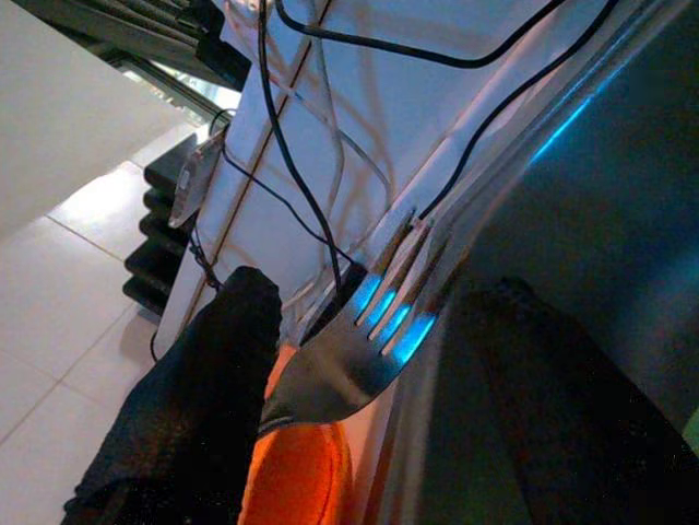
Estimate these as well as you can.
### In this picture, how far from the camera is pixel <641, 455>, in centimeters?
6.1

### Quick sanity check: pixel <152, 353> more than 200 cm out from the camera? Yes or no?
No

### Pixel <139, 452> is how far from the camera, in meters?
0.058

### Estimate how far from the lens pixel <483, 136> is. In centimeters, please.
39.9

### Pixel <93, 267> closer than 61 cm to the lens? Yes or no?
No

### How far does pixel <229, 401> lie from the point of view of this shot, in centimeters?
6.8

